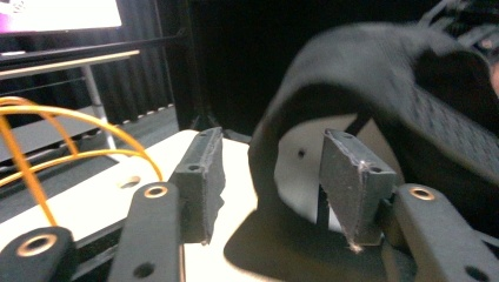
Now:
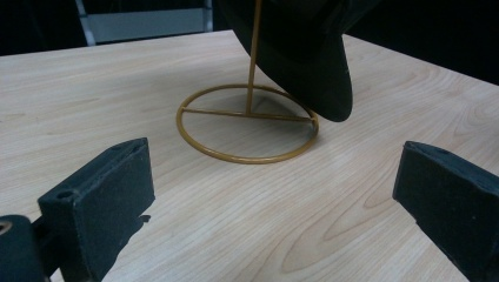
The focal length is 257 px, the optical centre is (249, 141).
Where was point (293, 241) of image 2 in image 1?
out of view
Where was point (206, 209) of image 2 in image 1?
out of view
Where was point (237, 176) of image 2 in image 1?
out of view
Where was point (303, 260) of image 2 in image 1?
out of view
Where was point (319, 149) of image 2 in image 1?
out of view
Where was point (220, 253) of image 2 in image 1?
out of view
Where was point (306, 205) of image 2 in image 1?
out of view
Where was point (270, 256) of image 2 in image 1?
out of view
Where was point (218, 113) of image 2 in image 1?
out of view
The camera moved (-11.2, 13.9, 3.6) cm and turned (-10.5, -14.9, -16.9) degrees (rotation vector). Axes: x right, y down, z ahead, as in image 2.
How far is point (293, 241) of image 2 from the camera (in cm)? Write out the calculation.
In image 1: out of view, so can't triangulate
Depth: about 17.5 cm
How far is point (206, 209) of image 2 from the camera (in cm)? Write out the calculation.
In image 1: out of view, so can't triangulate
Depth: about 19.1 cm
